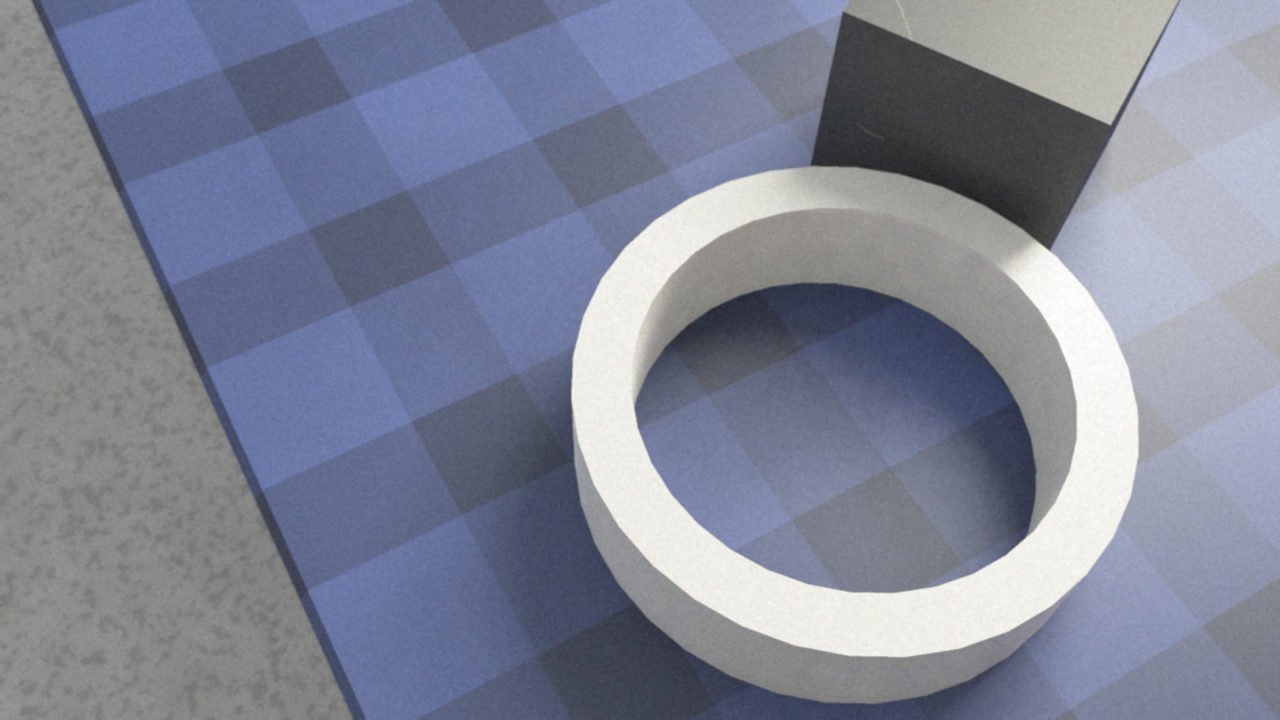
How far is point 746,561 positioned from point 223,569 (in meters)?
1.03

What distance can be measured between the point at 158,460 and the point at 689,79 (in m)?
1.03

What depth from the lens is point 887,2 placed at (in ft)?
0.74

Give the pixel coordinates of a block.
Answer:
[987,96]

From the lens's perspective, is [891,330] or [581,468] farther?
[891,330]

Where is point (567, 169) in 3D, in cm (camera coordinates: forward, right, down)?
(26.9, -1.6, -4.1)

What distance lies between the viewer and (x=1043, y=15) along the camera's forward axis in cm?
22.5

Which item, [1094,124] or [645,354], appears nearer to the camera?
[1094,124]

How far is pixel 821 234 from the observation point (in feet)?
0.79

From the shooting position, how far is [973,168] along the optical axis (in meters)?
0.23

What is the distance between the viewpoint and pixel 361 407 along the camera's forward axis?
0.24 meters

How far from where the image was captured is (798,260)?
0.25m

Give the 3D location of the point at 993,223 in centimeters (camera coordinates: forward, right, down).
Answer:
(23.3, 6.6, -2.5)

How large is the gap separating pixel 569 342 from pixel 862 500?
6.4 centimetres

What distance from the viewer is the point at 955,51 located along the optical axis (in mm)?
219

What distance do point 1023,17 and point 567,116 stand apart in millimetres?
100

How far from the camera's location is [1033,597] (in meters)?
0.19

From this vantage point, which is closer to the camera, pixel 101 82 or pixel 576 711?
pixel 576 711
